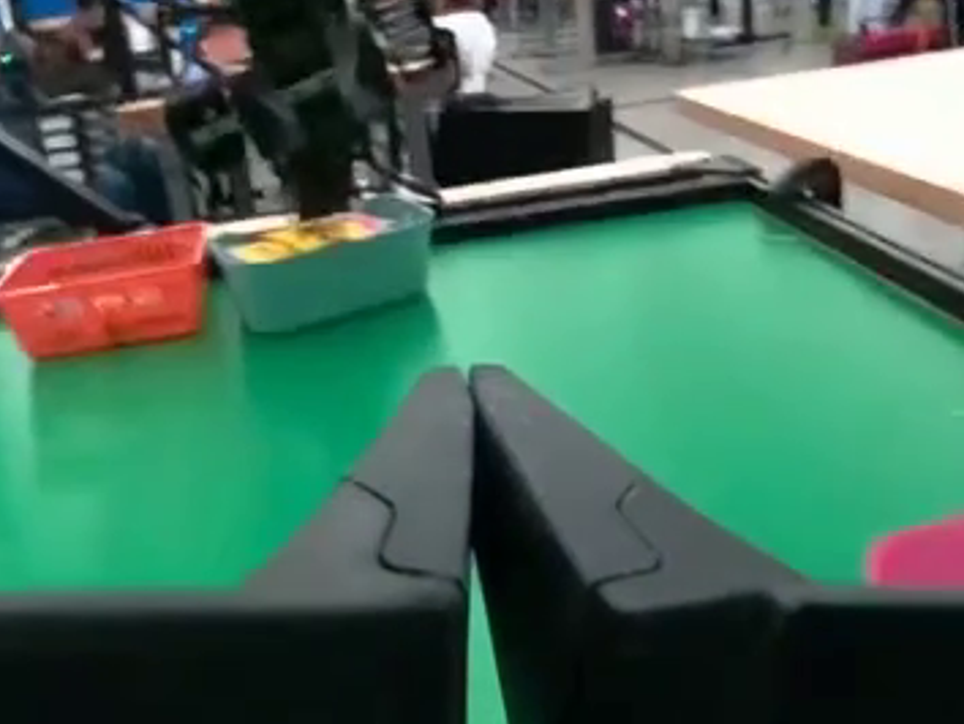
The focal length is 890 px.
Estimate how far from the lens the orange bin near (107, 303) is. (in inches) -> roughly 27 inches
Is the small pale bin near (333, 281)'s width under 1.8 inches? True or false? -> false
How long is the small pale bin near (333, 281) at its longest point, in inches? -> roughly 6 inches
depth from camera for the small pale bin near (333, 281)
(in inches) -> roughly 26 inches
